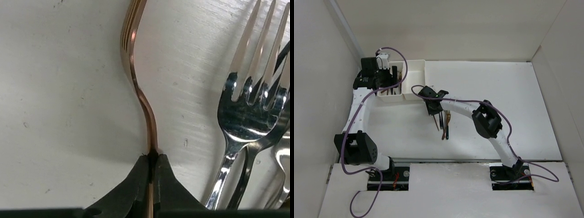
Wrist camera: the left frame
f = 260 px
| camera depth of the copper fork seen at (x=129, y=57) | 129 mm. |
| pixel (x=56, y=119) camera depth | 147 mm. |
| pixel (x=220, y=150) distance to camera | 143 mm. |
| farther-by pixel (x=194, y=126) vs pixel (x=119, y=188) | 45 mm. |
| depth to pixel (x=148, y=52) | 130 mm. |
